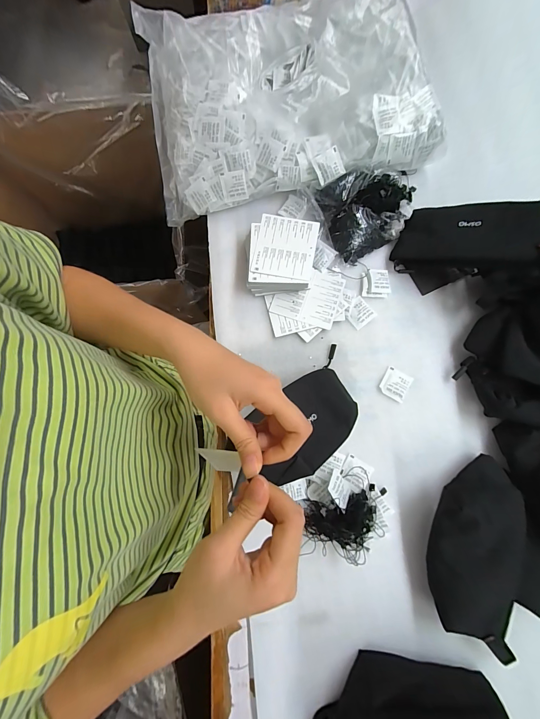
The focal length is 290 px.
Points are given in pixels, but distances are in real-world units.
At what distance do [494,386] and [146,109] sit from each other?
3.197 feet

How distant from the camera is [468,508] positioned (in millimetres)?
345

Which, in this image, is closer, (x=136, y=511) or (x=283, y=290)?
(x=136, y=511)

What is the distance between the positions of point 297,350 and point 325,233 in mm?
204

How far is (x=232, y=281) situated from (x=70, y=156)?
702 mm

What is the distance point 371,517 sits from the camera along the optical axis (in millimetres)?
396

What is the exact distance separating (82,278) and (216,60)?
0.430 meters

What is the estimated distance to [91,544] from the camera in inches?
8.21

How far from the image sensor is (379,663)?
360mm

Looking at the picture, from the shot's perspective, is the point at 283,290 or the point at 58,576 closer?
the point at 58,576

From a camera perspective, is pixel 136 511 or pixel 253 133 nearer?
pixel 136 511

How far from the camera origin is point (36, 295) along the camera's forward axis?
0.243 meters

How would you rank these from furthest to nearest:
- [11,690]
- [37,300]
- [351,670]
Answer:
[351,670], [37,300], [11,690]

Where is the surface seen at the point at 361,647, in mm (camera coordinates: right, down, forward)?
(117, 370, 375)

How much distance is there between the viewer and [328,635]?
14.98 inches

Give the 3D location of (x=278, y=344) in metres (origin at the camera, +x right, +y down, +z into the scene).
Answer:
(0.014, -0.023, 0.455)

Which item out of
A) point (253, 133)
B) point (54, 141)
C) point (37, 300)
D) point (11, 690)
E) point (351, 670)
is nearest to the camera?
point (11, 690)

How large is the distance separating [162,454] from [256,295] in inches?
10.74

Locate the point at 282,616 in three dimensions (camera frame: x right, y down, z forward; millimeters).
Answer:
(16, 342, 390)

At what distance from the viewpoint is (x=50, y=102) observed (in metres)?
0.678

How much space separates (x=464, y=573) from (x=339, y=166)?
0.585m

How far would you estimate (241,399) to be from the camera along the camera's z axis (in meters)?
0.226

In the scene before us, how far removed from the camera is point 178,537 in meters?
0.336
